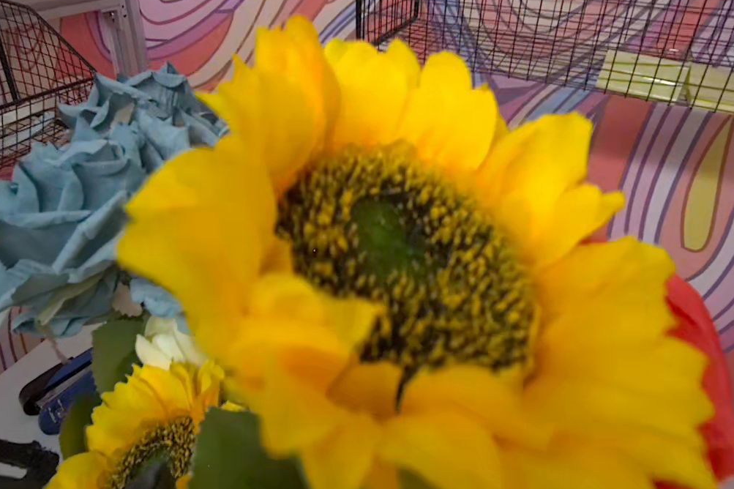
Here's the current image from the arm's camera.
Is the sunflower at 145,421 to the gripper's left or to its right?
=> Left.
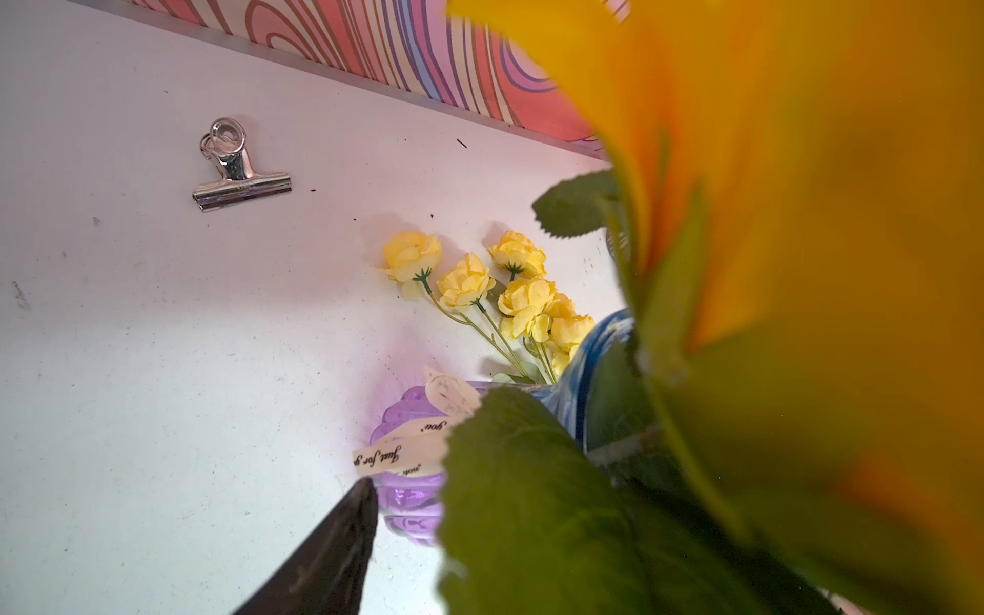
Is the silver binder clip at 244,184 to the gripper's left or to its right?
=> Left.
